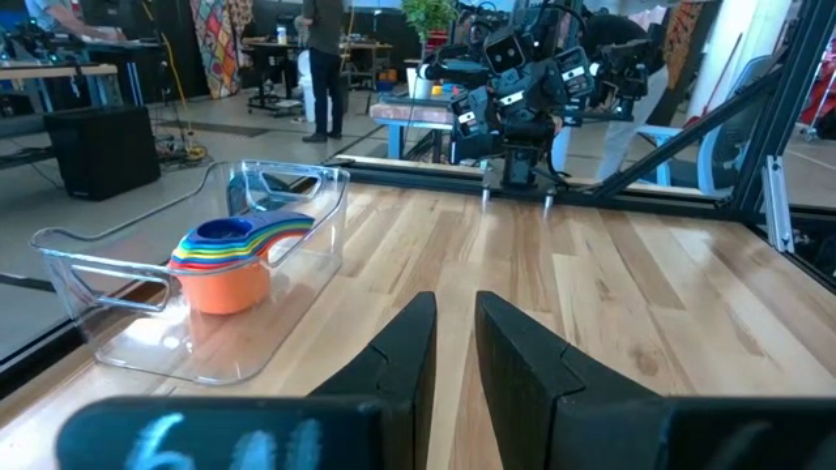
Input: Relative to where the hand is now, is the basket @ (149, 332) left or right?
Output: left
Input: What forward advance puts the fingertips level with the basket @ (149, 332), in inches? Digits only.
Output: 9.0
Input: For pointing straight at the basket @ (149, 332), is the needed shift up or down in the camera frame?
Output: down
